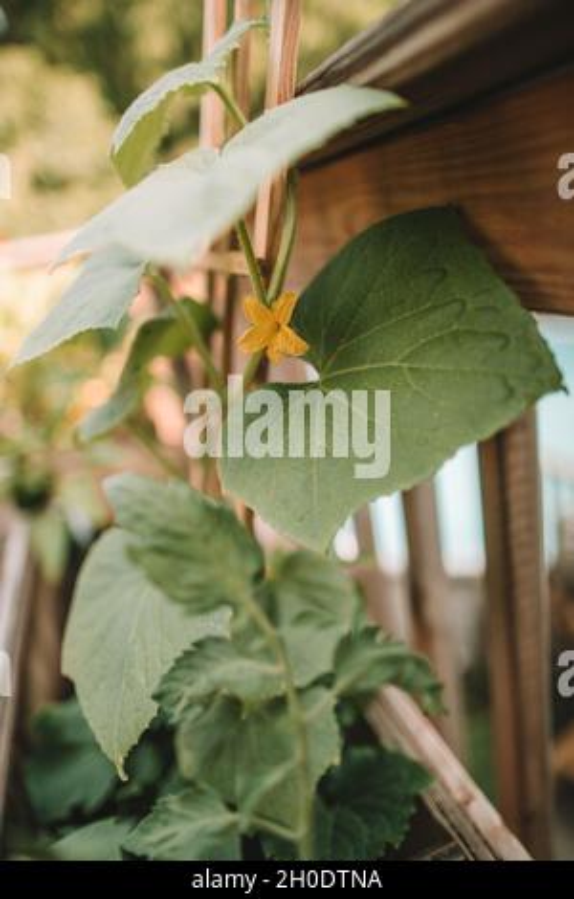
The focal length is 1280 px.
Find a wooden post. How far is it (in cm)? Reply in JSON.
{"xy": [519, 630], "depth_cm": 110.2}
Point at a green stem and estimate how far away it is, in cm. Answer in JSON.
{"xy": [297, 727], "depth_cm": 72.0}
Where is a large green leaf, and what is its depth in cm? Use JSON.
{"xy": [222, 180], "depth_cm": 62.6}
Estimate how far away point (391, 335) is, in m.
0.794
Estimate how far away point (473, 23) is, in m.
0.644
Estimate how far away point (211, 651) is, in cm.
74.2
